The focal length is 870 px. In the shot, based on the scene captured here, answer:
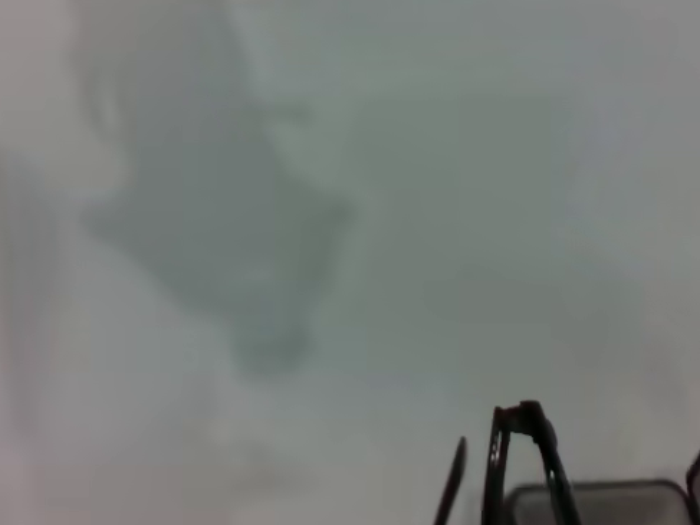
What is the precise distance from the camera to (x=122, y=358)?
0.870ft

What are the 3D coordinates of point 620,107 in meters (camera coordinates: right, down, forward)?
(0.120, -0.069, 0.386)

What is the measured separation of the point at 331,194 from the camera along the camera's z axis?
318mm

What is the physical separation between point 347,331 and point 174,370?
0.191 ft

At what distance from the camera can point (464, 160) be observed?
0.345 metres

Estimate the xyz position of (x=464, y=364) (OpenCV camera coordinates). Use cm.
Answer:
(3.9, 3.5, 29.7)

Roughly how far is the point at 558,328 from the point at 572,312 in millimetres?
10

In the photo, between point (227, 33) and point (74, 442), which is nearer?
point (74, 442)

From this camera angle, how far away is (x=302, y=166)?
1.055 ft

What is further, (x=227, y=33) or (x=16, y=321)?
(x=227, y=33)

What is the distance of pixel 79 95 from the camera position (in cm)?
31.2

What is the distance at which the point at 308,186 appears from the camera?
0.317 meters

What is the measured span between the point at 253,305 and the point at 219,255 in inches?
0.85

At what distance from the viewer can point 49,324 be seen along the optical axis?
10.43 inches

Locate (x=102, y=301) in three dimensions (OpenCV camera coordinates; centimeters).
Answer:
(-7.6, 1.2, 27.3)

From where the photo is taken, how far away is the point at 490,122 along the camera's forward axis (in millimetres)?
360

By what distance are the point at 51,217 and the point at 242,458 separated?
0.099m

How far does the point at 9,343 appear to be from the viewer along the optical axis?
0.851 ft

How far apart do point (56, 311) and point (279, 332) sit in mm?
68

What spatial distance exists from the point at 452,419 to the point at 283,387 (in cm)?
5.7
